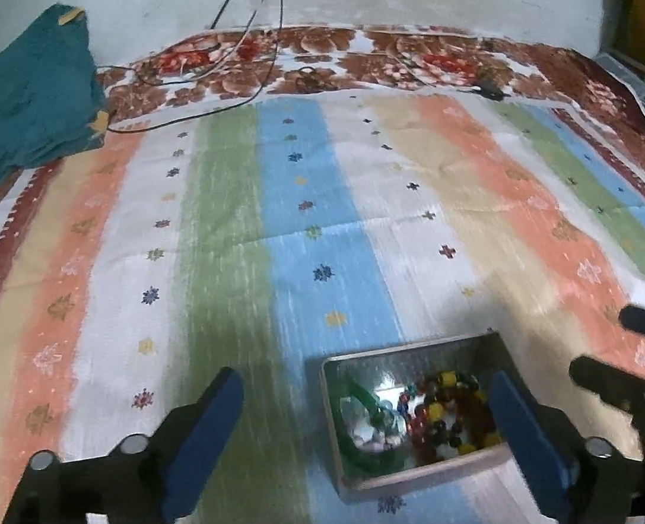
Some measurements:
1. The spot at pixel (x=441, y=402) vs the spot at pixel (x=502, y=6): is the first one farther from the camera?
No
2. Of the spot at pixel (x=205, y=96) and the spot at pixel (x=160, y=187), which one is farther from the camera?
The spot at pixel (x=205, y=96)
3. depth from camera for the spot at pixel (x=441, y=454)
24.4 cm
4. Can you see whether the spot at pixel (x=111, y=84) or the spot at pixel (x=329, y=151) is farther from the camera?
The spot at pixel (x=111, y=84)
